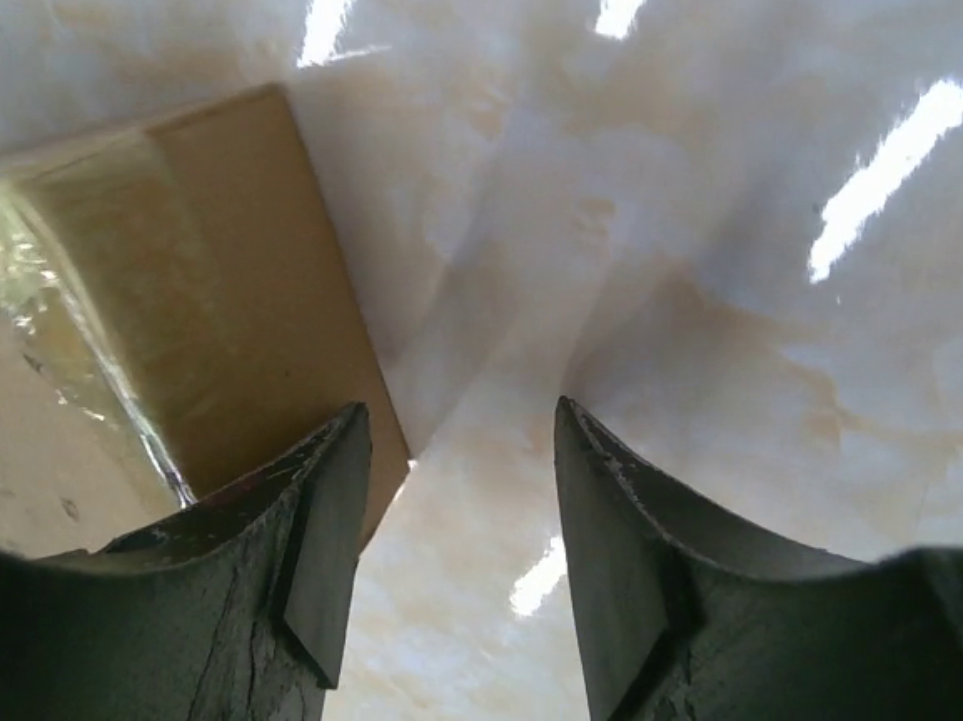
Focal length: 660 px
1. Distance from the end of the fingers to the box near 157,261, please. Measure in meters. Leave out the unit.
0.072
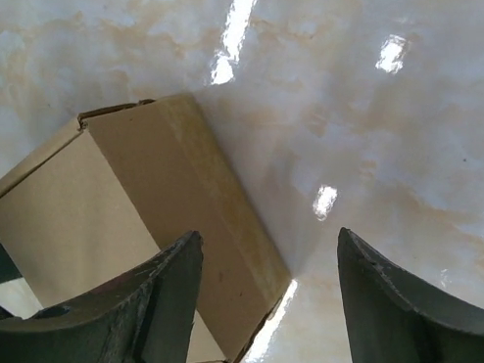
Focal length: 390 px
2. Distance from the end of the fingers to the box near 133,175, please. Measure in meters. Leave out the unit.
0.057
